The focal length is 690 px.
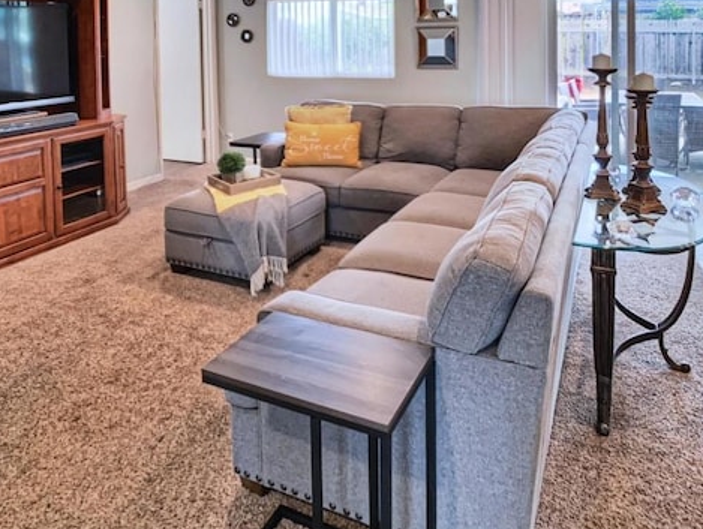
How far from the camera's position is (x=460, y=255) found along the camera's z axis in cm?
166

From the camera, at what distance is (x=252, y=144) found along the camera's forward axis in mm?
5127

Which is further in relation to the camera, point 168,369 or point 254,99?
point 254,99

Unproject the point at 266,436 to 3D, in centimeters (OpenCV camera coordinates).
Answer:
(-24, 48, 196)

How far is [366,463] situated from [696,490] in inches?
41.0

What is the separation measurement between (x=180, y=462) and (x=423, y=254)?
1.24 metres

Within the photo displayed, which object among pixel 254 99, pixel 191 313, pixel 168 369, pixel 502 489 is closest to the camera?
pixel 502 489

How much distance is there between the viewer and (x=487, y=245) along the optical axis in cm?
164

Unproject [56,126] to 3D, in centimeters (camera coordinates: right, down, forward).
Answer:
(-195, -91, 455)

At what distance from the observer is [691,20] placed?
513 cm

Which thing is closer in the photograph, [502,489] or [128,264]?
[502,489]

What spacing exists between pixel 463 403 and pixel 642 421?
111 cm

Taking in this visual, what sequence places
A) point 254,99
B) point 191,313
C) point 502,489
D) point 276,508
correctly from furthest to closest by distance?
point 254,99 > point 191,313 > point 276,508 > point 502,489

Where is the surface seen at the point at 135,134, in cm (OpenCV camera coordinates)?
(-196, -119, 627)

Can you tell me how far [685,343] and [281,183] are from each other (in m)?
2.35

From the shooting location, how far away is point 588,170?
326 centimetres

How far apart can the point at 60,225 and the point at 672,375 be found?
379 cm

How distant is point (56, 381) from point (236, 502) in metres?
1.16

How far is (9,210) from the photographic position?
4199mm

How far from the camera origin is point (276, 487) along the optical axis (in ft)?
6.57

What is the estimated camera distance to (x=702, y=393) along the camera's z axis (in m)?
2.62

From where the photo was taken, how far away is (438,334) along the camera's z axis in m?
1.67

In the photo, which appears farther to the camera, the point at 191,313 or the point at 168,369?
the point at 191,313
